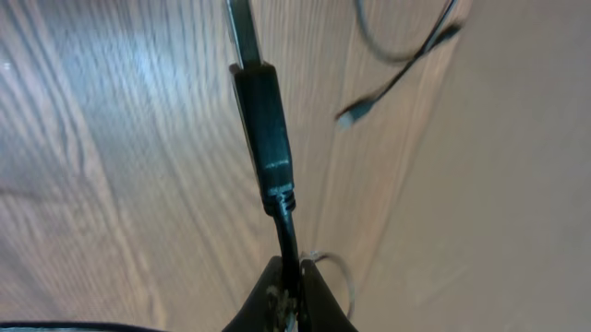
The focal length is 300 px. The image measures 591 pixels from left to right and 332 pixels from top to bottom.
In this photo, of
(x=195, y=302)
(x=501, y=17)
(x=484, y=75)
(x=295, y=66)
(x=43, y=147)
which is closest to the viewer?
(x=43, y=147)

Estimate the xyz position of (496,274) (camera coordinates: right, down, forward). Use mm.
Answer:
(265, 143, 393)

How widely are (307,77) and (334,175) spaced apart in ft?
0.470

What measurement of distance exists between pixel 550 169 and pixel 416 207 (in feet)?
0.639

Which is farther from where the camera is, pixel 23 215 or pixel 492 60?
pixel 492 60

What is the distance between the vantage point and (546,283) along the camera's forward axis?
1.128 ft

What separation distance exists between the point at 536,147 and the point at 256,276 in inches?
14.11

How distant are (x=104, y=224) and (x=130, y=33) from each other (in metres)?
0.148

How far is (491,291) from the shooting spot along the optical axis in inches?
15.98

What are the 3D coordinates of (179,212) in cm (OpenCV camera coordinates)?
(-10.4, 4.1, 26.8)

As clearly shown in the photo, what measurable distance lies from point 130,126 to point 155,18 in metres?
0.072

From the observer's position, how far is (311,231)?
16.27 inches

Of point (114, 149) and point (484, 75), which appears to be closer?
point (114, 149)

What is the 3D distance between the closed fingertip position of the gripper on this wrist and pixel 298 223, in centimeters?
29.1

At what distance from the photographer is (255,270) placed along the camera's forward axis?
1.282ft

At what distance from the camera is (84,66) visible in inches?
6.68

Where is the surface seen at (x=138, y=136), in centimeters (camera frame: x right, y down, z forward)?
(-11.0, -2.1, 20.9)

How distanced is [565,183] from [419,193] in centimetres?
18.3

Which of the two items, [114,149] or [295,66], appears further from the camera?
[295,66]

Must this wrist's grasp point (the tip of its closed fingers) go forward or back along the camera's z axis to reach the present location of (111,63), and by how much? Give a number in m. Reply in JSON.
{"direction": "forward", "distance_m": 0.080}

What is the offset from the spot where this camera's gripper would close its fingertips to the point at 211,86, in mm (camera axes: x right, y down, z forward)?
(-60, -92, 122)

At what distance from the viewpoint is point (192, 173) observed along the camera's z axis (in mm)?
252

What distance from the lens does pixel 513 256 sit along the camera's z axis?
14.39 inches

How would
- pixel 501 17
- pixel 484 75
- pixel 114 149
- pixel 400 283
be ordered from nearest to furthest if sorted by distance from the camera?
pixel 114 149 → pixel 501 17 → pixel 484 75 → pixel 400 283

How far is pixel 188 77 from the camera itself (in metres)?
0.205

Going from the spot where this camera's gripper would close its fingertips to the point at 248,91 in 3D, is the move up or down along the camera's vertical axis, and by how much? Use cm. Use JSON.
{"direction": "up", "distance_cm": 5.1}

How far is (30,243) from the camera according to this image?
0.693ft
